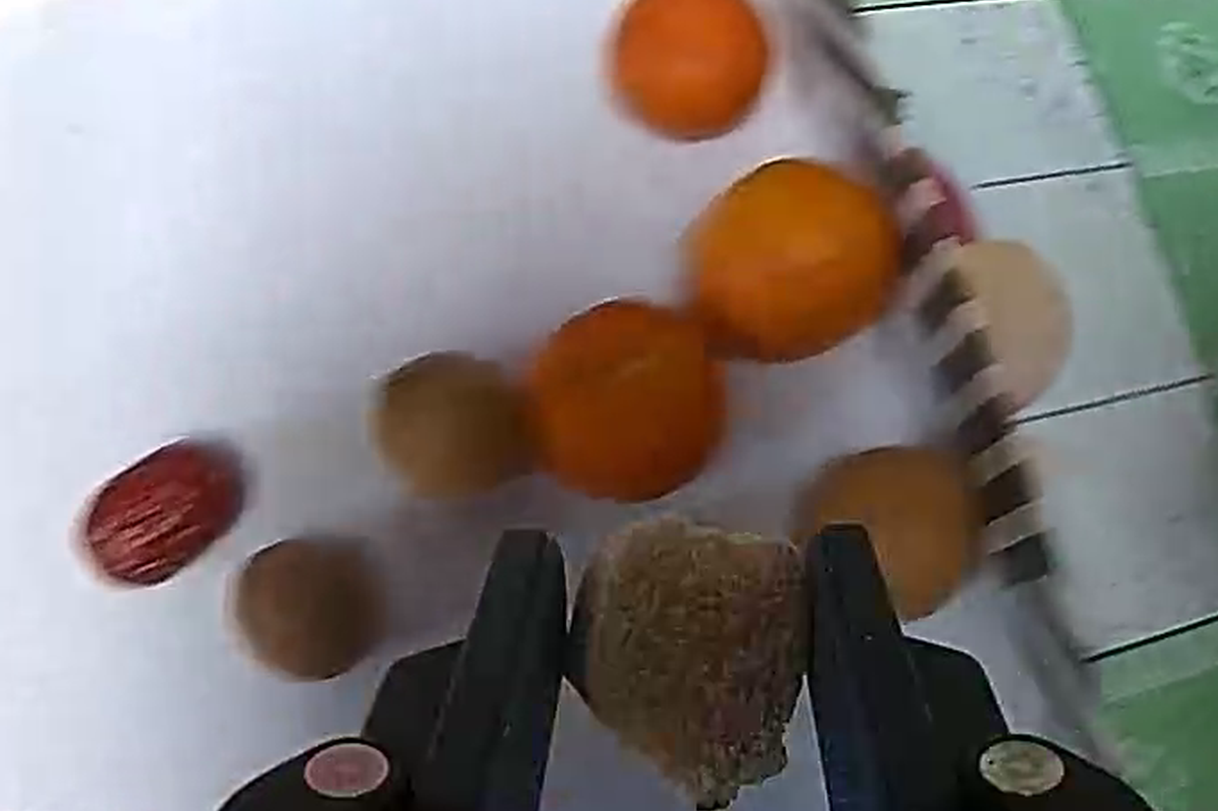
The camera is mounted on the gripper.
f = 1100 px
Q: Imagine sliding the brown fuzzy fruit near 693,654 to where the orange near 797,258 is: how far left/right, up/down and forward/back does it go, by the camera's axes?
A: 0.017 m to the right / 0.040 m up / 0.071 m forward.
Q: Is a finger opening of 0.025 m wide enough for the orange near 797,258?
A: No.
